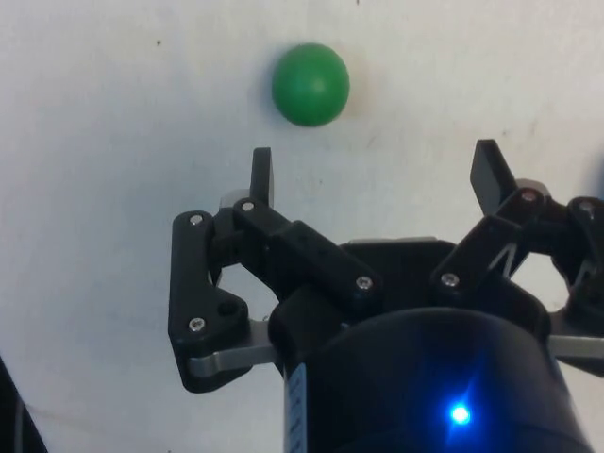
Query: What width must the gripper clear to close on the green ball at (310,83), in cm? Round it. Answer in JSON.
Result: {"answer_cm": 4}
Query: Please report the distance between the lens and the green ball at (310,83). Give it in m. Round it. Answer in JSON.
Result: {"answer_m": 0.30}
